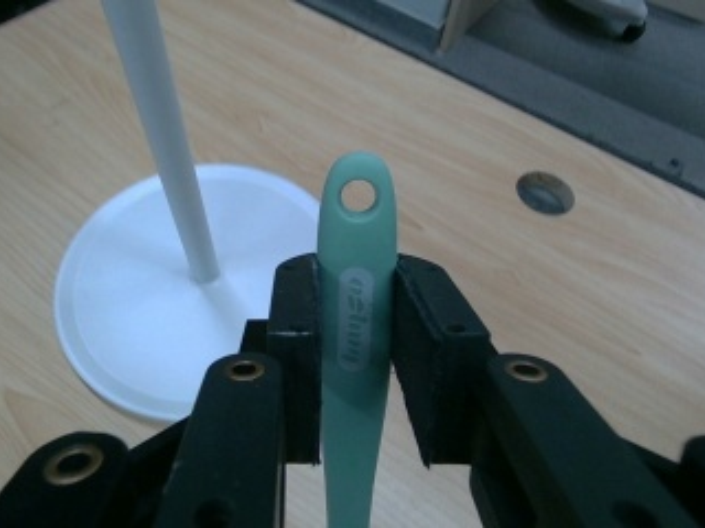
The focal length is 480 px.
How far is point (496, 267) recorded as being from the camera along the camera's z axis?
0.377 meters

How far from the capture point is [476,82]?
1.495m

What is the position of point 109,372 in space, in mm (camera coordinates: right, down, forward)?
(-152, 68, 287)

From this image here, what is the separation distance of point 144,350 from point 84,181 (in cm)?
17.2

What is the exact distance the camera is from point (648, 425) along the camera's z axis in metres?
0.323

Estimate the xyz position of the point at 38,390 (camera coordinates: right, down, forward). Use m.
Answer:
(-0.198, 0.080, 0.285)

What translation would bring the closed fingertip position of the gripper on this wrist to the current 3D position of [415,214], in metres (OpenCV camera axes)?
(0.051, -0.047, 0.284)

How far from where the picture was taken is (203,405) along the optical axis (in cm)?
6.1

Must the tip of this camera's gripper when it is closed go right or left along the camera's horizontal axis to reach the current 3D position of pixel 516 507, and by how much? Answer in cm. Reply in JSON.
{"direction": "right", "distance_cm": 2.2}

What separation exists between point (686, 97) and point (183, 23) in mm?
1614

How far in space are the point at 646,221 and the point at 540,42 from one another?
145.6cm

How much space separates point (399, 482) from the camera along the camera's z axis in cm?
28.5

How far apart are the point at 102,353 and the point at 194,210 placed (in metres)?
0.115

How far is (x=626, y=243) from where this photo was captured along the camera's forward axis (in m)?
0.404

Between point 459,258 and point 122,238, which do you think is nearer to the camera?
point 122,238

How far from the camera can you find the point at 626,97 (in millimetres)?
1522

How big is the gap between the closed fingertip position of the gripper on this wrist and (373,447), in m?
0.045

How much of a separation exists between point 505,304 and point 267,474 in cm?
33.2

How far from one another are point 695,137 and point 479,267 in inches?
56.80

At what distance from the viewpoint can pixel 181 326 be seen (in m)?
0.310

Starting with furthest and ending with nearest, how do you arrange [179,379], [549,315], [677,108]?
[677,108] > [549,315] > [179,379]

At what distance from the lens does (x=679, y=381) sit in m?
0.342

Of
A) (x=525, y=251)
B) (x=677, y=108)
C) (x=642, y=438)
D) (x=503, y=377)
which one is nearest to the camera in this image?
(x=503, y=377)

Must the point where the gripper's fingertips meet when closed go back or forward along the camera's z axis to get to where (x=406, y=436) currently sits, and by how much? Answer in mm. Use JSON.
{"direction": "forward", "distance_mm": 187}

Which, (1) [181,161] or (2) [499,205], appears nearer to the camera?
(1) [181,161]

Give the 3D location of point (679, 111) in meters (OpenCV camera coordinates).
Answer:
(0.978, -0.460, 1.511)

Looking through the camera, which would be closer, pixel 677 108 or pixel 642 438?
pixel 642 438
